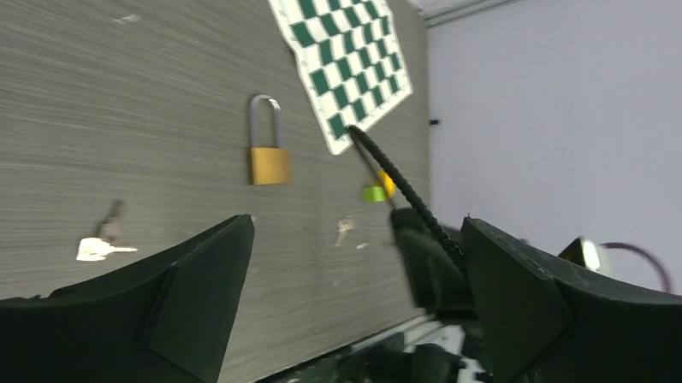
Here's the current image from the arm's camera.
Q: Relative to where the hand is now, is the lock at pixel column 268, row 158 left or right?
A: left
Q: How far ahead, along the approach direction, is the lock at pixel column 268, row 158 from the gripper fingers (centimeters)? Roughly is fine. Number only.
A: 23
